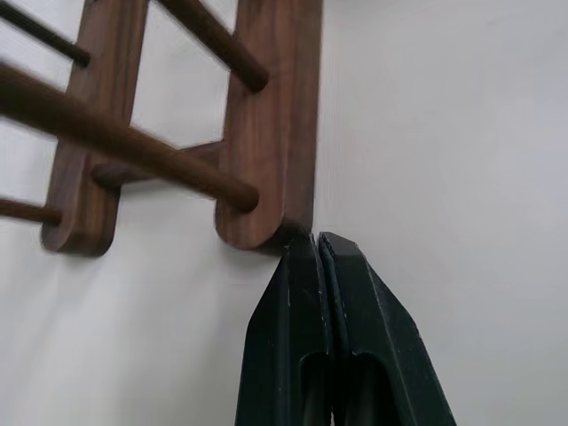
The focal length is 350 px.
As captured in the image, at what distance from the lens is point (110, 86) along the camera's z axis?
168 millimetres

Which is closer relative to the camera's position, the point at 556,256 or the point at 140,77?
the point at 556,256

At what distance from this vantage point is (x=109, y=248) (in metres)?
0.150

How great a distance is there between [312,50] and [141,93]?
0.097 m

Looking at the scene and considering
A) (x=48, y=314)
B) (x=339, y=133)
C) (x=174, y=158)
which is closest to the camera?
(x=174, y=158)

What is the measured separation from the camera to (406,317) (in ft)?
0.219

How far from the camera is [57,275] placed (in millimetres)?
162

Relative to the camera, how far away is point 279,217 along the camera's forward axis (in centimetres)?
9.5

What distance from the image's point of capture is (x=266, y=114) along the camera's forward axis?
105mm

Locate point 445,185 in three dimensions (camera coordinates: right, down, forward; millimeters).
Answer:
(41, -8, 88)

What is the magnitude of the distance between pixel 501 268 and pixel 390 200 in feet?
0.104

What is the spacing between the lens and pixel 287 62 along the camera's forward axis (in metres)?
0.106

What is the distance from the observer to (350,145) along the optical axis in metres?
0.098

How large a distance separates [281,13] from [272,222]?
69 millimetres

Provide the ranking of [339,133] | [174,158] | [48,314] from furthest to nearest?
[48,314] → [339,133] → [174,158]

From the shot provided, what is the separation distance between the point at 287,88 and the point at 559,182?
0.247 ft

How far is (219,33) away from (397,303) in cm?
8.0

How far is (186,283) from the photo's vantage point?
119 millimetres

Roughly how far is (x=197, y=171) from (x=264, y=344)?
4.2 cm

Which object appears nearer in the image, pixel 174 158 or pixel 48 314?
pixel 174 158

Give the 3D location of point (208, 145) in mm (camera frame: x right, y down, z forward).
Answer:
(-26, -25, 120)

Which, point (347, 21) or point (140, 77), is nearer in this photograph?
point (347, 21)

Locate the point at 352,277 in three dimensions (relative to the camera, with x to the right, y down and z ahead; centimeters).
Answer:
(1.4, 1.2, 7.1)
